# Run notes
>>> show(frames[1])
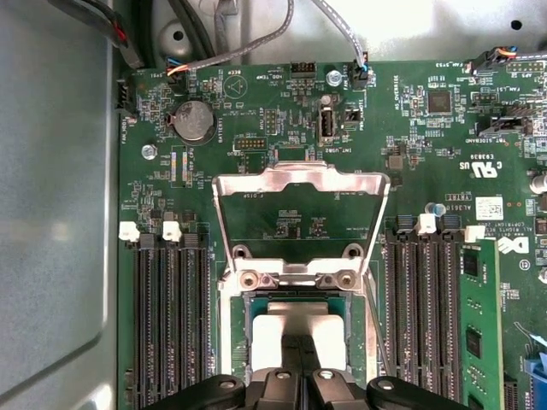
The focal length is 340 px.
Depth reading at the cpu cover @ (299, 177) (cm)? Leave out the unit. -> 11.6
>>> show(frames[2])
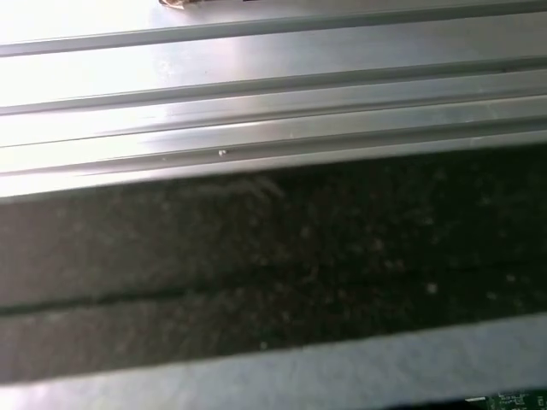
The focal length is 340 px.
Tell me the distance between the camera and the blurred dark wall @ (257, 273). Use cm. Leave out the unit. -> 2.4
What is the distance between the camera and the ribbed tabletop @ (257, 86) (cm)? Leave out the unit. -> 20.9
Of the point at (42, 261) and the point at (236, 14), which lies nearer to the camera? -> point at (42, 261)
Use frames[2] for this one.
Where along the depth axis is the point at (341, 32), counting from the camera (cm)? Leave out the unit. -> 21.4
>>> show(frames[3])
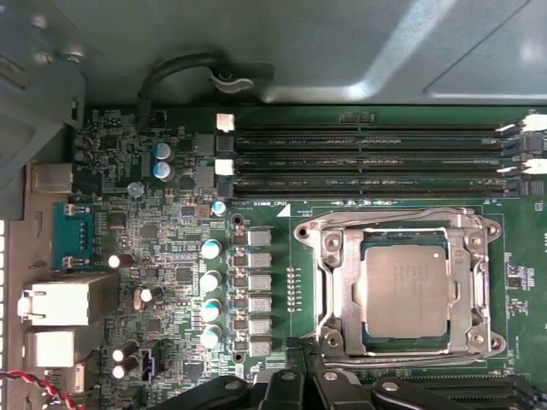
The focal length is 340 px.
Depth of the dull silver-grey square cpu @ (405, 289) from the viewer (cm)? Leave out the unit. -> 15.8
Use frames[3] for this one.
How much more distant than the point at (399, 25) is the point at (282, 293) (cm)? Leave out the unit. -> 5.6
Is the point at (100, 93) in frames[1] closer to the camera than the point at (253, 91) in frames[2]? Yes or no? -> Yes.
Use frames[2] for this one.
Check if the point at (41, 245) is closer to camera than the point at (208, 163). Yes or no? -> Yes.
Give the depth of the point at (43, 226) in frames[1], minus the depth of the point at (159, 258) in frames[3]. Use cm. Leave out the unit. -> -4.1
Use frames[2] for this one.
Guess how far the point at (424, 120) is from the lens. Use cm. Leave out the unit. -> 20.9
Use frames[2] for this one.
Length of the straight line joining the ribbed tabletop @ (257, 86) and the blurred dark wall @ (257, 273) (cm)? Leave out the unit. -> 20.3
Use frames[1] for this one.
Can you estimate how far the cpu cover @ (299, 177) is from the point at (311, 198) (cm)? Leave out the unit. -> 5.4
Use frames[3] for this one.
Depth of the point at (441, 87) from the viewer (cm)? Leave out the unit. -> 15.2
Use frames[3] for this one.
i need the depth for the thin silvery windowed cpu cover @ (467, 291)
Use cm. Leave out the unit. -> 16.0
